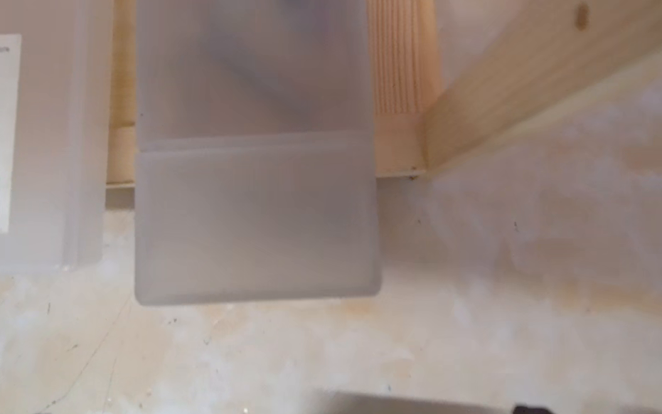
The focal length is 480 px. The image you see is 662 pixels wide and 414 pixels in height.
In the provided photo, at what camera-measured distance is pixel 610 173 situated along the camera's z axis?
8.00 inches

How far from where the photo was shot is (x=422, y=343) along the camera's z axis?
192 millimetres

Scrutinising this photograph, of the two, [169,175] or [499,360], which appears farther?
[499,360]

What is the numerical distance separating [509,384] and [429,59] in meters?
0.118

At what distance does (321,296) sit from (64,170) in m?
0.086

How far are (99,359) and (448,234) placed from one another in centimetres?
14.4

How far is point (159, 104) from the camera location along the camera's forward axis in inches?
5.75

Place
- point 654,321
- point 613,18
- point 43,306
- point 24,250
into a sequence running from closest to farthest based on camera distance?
1. point 613,18
2. point 24,250
3. point 43,306
4. point 654,321

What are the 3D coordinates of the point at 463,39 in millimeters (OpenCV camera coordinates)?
(54, -65, 201)

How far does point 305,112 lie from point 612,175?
13.2 centimetres

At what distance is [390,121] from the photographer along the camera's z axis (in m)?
0.173

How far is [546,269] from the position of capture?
0.198 meters

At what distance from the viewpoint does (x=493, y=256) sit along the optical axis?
197 mm

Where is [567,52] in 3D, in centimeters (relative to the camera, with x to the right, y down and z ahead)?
(4.3, -2.7, 9.1)

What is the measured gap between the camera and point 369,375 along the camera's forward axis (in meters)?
0.189

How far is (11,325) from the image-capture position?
179 millimetres

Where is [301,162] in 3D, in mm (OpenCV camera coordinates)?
(-10, -13, 148)

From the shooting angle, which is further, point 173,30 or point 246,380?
point 246,380

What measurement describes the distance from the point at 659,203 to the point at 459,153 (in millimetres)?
110

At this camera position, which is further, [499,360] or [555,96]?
[499,360]

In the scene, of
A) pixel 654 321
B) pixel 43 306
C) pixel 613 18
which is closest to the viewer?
pixel 613 18

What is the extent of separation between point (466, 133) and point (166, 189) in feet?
0.296

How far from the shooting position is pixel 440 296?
194 mm
